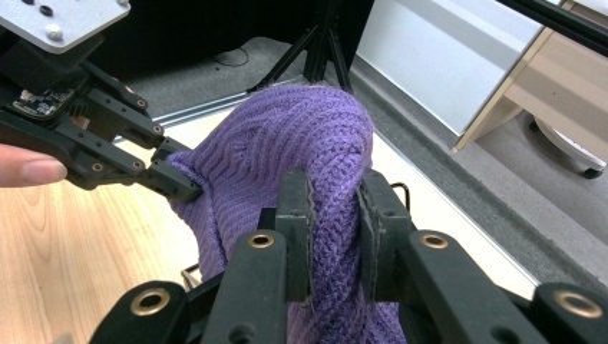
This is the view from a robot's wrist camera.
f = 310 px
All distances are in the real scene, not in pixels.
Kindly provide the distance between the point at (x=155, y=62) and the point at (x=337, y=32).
about 83.6 cm
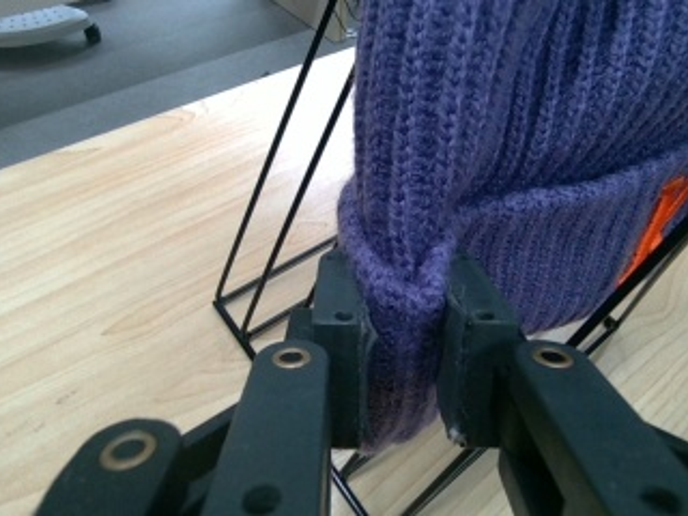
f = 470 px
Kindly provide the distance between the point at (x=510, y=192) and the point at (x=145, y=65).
about 167.3 cm
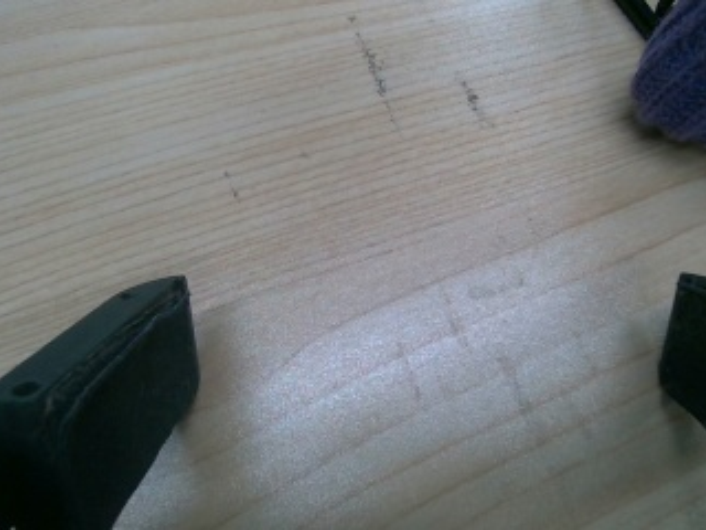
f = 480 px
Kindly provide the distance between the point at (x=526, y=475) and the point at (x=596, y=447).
about 1.5 cm
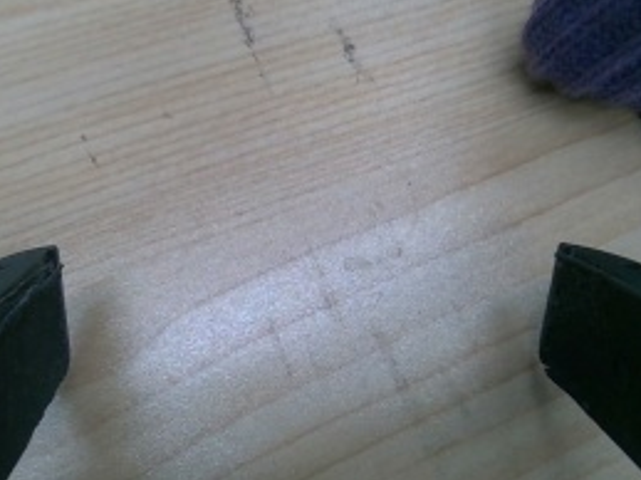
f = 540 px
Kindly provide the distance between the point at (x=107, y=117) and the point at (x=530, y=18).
about 9.3 cm
